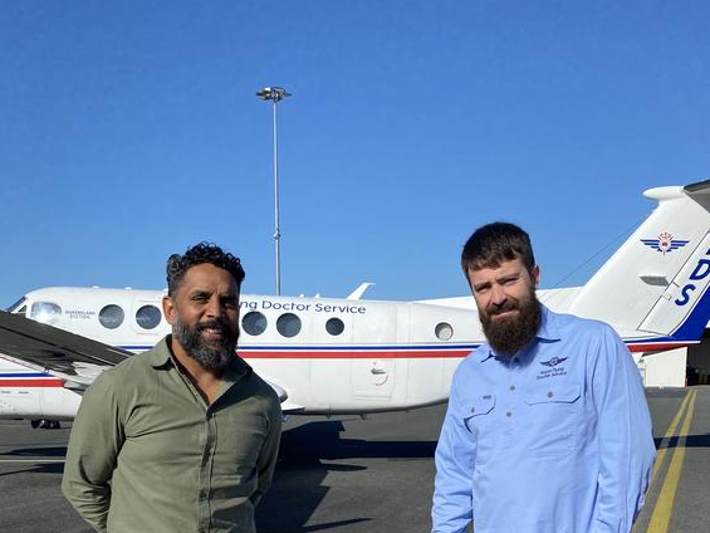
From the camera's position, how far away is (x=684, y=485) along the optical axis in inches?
345

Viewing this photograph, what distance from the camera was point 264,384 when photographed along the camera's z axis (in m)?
2.61

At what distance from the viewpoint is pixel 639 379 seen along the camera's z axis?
2229mm

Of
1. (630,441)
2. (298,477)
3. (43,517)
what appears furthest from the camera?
(298,477)

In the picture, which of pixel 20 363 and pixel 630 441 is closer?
pixel 630 441

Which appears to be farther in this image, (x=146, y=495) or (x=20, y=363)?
(x=20, y=363)

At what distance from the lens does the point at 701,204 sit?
11.0m

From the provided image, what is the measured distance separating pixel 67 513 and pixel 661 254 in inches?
374

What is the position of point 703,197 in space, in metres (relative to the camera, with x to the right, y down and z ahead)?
(5.73, -1.13, 10.94)

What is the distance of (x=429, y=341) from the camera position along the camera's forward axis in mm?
11037

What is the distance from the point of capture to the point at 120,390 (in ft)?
7.32

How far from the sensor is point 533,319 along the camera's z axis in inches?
93.0

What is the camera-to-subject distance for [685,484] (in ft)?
29.0

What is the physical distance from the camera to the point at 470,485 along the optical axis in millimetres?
2560

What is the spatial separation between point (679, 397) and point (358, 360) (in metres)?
24.9

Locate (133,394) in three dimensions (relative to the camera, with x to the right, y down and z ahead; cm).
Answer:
(-73, 42, 223)

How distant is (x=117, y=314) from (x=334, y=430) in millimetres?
6844

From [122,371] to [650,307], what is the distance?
414 inches

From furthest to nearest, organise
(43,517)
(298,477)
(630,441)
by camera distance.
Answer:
1. (298,477)
2. (43,517)
3. (630,441)

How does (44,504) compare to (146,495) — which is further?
(44,504)

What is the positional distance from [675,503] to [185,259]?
730 cm

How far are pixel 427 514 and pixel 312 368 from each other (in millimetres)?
4159

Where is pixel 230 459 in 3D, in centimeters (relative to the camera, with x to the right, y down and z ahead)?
(-42, 66, 229)
